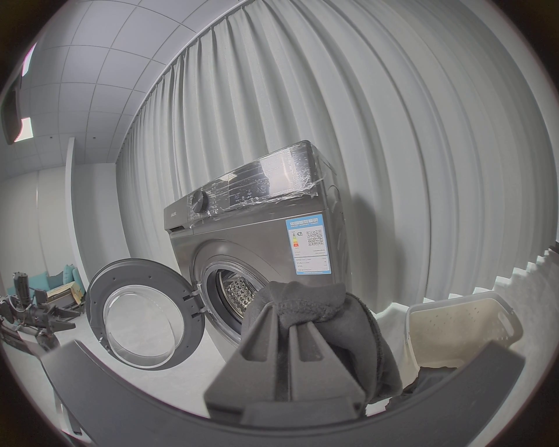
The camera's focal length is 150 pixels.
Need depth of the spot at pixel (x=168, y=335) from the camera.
It's roughly 39.2 cm from the lens.
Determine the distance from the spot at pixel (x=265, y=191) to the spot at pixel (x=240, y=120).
I'd say 87.4 cm.
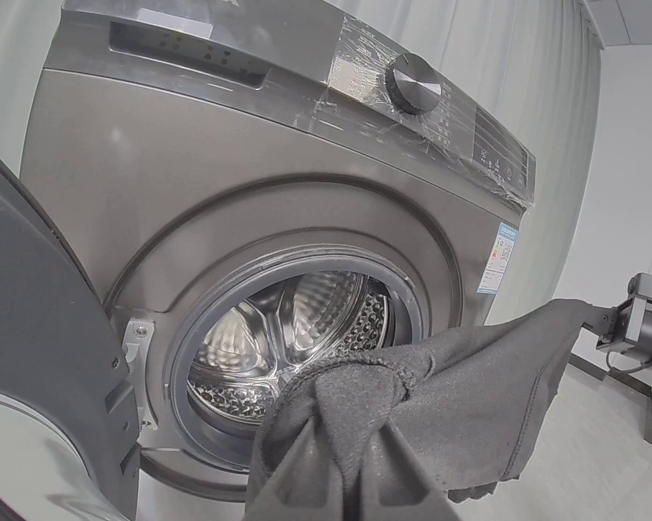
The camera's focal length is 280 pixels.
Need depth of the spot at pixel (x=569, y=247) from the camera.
It's roughly 184.0 cm from the lens.
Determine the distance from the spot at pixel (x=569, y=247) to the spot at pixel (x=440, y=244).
I'd say 242.8 cm.
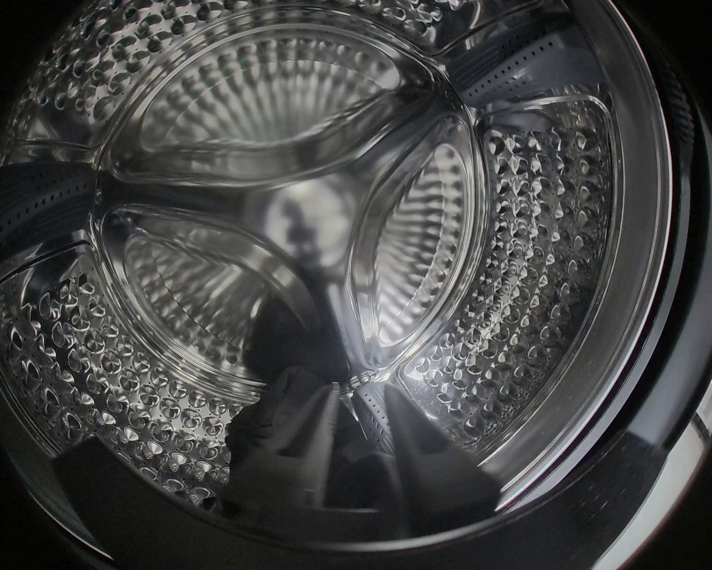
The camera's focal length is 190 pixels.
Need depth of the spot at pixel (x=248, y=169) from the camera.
It's roughly 14.3 cm from the lens.
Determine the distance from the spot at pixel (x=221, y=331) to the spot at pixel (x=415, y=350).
I'd say 28.7 cm.
